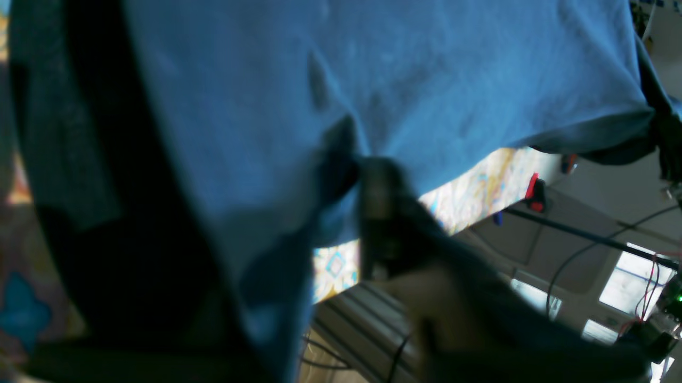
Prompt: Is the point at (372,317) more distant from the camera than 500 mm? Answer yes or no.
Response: No.

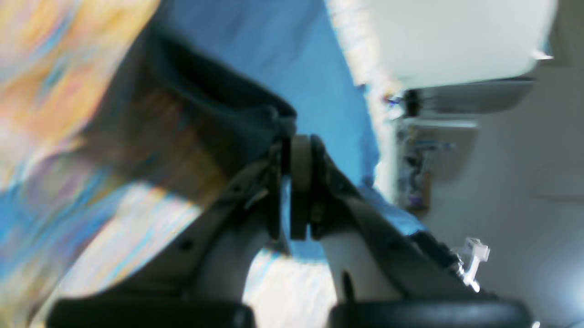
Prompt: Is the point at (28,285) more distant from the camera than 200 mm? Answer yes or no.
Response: No.

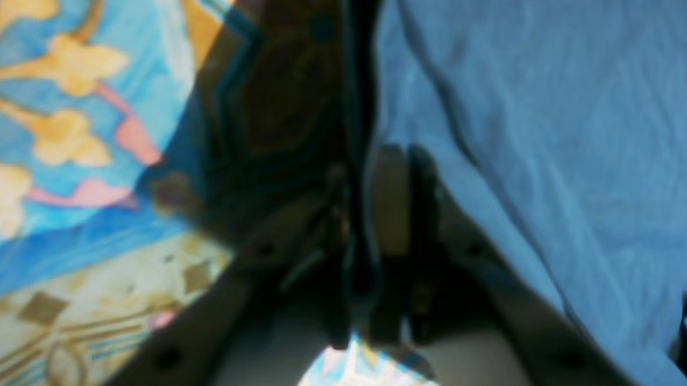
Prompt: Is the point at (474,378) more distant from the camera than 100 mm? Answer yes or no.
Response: No.

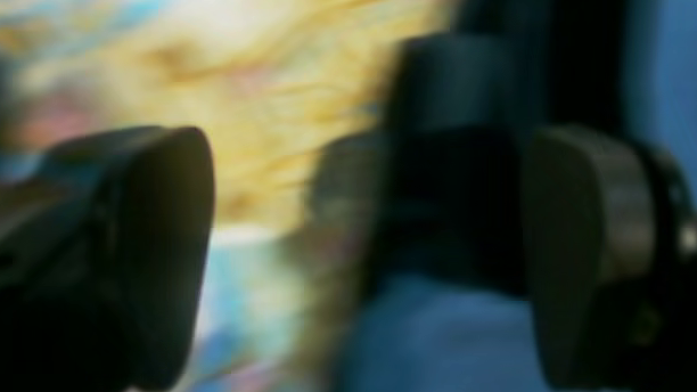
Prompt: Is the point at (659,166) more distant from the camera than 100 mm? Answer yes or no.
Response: No.

